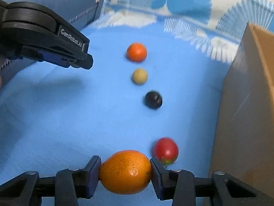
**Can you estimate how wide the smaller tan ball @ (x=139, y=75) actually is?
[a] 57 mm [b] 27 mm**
[b]

